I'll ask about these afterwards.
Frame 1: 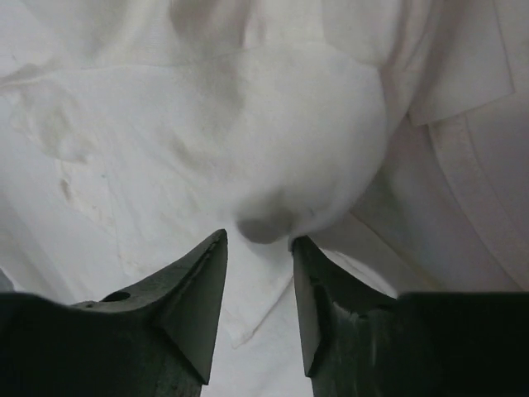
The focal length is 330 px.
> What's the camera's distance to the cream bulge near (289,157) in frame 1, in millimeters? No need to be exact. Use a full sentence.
As far as I can tell, the cream bulge near (289,157) in frame 1 is 118 mm from the camera.
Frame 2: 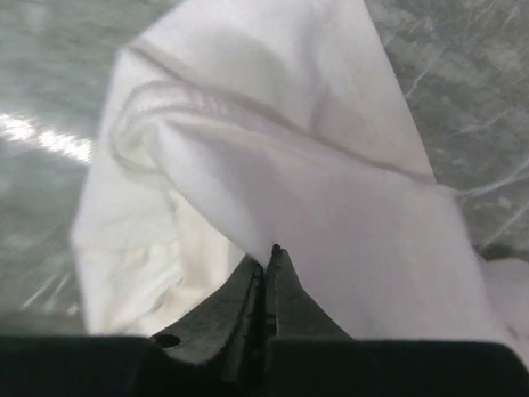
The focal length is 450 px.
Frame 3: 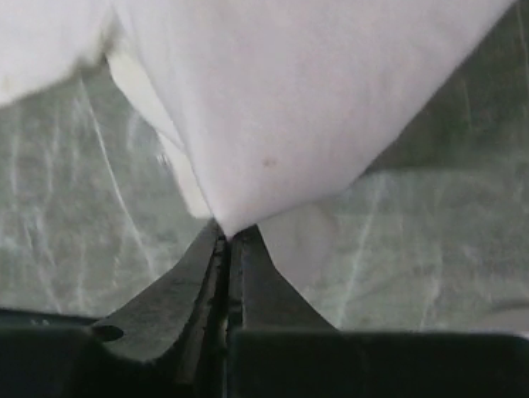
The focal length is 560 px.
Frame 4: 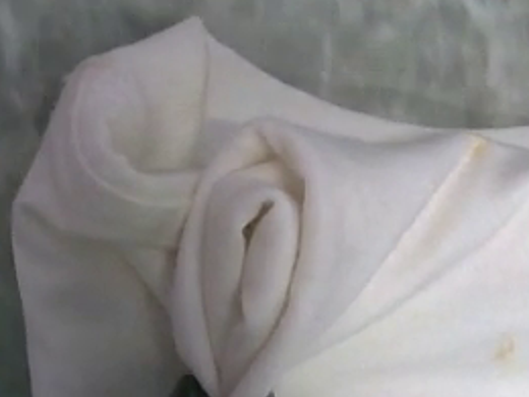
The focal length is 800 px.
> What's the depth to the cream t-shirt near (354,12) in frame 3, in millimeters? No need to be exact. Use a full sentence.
The depth of the cream t-shirt near (354,12) in frame 3 is 173 mm.
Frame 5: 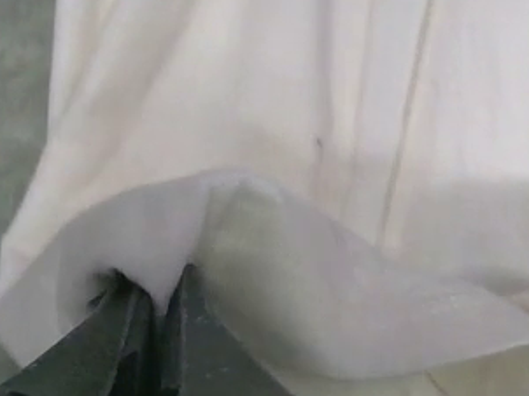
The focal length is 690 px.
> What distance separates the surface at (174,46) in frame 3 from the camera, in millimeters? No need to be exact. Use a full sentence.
The surface at (174,46) in frame 3 lies at roughly 175 mm from the camera.
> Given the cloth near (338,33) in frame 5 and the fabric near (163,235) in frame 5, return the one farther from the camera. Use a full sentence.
Between the cloth near (338,33) in frame 5 and the fabric near (163,235) in frame 5, the more distant from the lens is the cloth.
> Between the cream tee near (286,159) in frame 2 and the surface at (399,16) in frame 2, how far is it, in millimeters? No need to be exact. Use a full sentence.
The vector from the surface at (399,16) in frame 2 to the cream tee near (286,159) in frame 2 has a length of 79 mm.
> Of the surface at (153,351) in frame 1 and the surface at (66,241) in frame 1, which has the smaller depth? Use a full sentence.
Looking at the surface at (153,351) in frame 1 and the surface at (66,241) in frame 1, the camera sits closer to the surface at (153,351) in frame 1.
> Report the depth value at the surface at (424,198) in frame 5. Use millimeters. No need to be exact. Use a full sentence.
Looking through the camera, the surface at (424,198) in frame 5 is about 299 mm away.
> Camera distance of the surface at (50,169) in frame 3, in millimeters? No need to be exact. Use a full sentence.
The distance from the camera to the surface at (50,169) in frame 3 is 308 mm.
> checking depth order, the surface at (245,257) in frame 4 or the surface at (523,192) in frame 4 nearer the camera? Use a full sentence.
Of the surface at (245,257) in frame 4 and the surface at (523,192) in frame 4, nearest the camera position is the surface at (245,257) in frame 4.
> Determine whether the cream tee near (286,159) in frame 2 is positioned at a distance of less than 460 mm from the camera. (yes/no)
yes
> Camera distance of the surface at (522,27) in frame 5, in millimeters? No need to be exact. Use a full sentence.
As far as I can tell, the surface at (522,27) in frame 5 is 316 mm from the camera.
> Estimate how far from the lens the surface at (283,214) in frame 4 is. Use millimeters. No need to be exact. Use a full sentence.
As far as I can tell, the surface at (283,214) in frame 4 is 144 mm from the camera.
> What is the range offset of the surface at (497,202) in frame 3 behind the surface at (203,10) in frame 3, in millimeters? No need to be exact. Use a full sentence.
Depth-wise, the surface at (497,202) in frame 3 exceeds the surface at (203,10) in frame 3 by 47 mm.
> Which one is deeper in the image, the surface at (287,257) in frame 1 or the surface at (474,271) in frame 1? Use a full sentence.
Depth comparison of the surface at (474,271) in frame 1 and the surface at (287,257) in frame 1: the farther is the surface at (287,257) in frame 1.
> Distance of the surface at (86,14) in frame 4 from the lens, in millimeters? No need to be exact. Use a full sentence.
The camera is separated from the surface at (86,14) in frame 4 by 144 mm.
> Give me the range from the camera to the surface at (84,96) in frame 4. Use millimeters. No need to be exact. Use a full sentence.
In camera coordinates, the surface at (84,96) in frame 4 has a depth of 136 mm.
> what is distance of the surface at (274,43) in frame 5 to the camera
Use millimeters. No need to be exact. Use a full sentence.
From where the picture was taken, the surface at (274,43) in frame 5 is about 264 mm away.
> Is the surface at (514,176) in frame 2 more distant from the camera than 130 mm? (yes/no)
yes
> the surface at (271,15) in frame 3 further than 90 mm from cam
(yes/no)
yes
